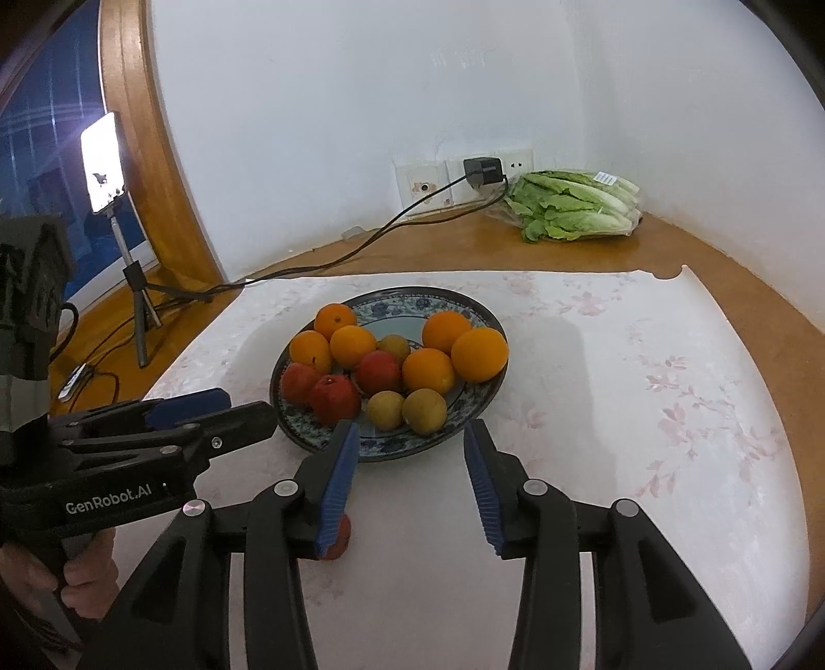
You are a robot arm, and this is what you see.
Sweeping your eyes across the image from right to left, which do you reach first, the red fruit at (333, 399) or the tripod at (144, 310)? The red fruit
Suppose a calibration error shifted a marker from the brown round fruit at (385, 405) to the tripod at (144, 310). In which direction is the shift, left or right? Left
